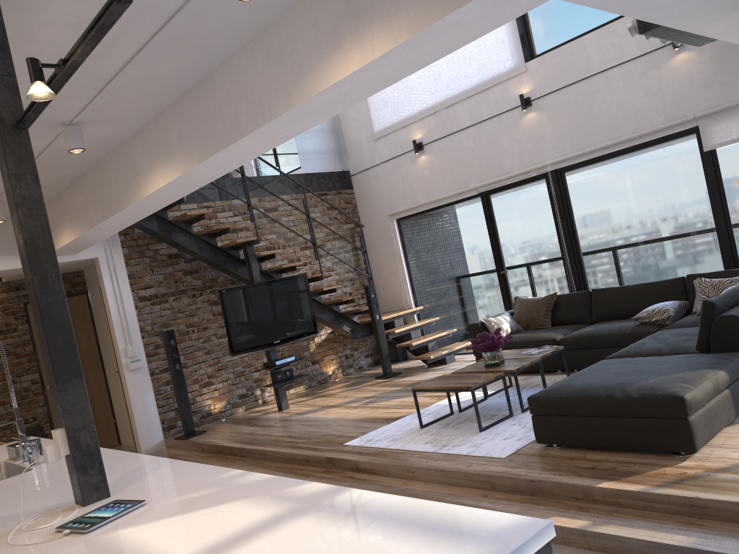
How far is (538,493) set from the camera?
11.7 ft

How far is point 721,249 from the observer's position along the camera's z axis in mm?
6150

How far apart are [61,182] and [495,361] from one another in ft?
13.1

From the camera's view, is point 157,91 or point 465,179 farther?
point 465,179

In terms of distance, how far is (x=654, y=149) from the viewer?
6.46 m

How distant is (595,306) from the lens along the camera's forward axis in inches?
258

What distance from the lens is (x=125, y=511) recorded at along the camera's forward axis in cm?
213

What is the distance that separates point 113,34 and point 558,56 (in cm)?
529

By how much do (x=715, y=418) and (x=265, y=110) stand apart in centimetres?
299

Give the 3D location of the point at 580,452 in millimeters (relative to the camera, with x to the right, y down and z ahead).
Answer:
(1274, 1001, 3862)

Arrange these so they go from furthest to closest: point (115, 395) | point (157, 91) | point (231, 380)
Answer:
point (115, 395), point (231, 380), point (157, 91)

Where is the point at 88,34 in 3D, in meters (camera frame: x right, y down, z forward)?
(-0.79, -0.71, 1.79)

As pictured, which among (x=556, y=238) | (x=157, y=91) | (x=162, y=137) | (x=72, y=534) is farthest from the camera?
(x=556, y=238)

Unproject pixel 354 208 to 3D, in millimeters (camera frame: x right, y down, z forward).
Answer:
(-223, -1178, 9660)

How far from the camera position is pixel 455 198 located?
8.29 meters

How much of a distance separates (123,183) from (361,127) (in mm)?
5059

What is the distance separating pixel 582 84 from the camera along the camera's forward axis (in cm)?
680

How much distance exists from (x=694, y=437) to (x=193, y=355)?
226 inches

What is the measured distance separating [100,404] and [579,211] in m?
6.57

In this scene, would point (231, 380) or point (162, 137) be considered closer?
point (162, 137)

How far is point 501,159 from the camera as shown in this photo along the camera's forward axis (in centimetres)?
770

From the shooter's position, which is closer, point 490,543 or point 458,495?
point 490,543

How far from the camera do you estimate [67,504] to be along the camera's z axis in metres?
2.43
